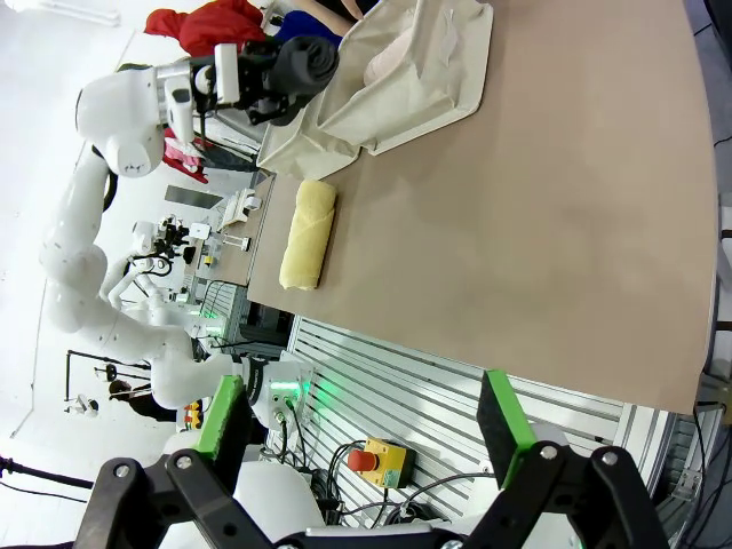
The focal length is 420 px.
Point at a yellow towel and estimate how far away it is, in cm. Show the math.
Pixel: (301, 268)
Edge pixels: (296, 287), (320, 181)
Apparent size = √((320 - 296)² + (287 - 181)²) = 109 px
Real size ≈ 21.2 cm
Distance = focal length · real size / apparent size = 420 · 21.2 / 109 = 81.7 cm
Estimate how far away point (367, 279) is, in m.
0.66
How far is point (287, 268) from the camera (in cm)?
78.0
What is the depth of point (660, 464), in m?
0.36
